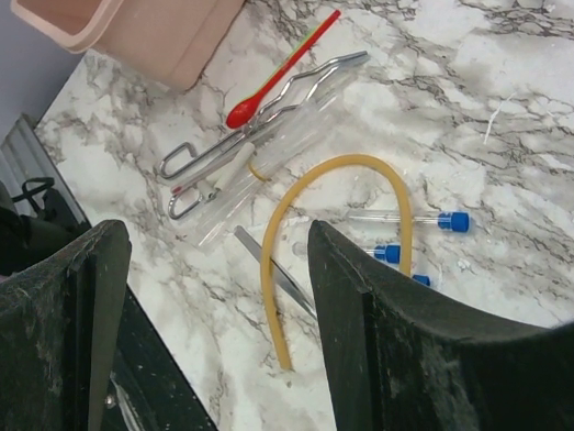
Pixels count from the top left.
Prompt: How distant is the tan rubber tube from the gripper fingertips? Tell me briefly.
Response: The tan rubber tube is located 0.244 m from the end effector's fingertips.

